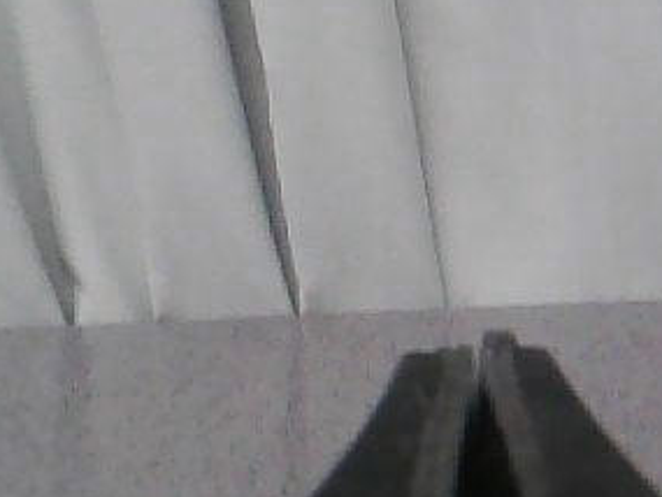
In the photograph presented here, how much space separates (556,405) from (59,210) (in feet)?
2.077

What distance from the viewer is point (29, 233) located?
71.7 cm

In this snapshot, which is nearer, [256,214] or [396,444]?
[396,444]

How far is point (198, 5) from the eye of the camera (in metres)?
0.642

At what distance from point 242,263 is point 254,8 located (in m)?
0.152

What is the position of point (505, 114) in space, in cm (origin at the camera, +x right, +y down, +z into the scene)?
(10.0, -7.7, 64.6)

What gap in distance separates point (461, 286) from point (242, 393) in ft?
0.523

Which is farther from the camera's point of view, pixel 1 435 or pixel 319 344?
pixel 319 344

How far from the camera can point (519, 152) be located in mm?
648

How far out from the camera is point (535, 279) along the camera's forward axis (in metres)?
0.664

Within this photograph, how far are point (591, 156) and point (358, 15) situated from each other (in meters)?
0.152

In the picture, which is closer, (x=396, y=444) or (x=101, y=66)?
(x=396, y=444)

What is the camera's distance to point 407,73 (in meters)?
0.648

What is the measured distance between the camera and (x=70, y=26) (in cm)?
67.2

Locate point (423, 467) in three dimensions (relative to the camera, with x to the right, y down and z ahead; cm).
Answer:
(0.8, 1.8, 9.4)

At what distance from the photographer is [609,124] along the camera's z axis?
616 mm

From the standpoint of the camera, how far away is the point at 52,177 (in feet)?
2.310

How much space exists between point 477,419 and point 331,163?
541mm

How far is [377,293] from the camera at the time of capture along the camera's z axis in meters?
0.677

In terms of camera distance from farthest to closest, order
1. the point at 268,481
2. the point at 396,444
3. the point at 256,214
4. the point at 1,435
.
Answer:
the point at 256,214 > the point at 1,435 > the point at 268,481 > the point at 396,444

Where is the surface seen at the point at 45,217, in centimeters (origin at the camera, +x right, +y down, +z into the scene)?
(-17.1, -2.0, 72.1)

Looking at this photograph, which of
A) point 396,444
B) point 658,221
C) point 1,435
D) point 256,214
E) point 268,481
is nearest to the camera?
point 396,444

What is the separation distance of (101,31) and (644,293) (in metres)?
0.343
